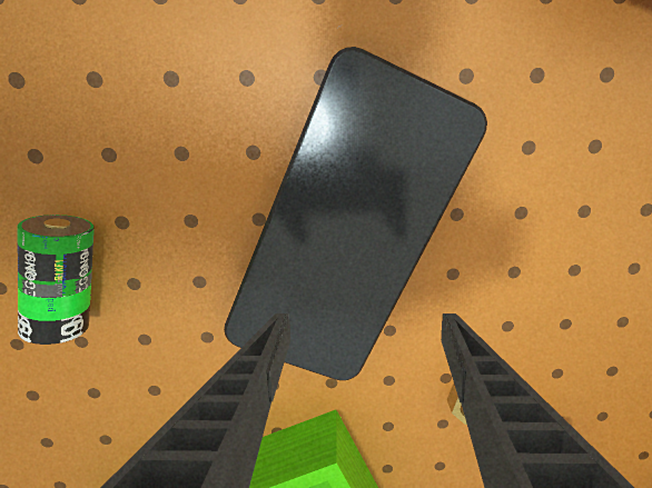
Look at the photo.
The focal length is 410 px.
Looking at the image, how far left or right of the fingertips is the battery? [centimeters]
left by 12.6
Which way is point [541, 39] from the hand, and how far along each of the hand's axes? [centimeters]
right by 7.3, then up by 9.9, then forward by 6.2
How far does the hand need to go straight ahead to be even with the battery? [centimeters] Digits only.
2.4
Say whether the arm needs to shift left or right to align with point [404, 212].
right
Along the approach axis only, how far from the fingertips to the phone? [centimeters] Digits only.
4.9
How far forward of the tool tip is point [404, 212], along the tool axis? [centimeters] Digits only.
5.0
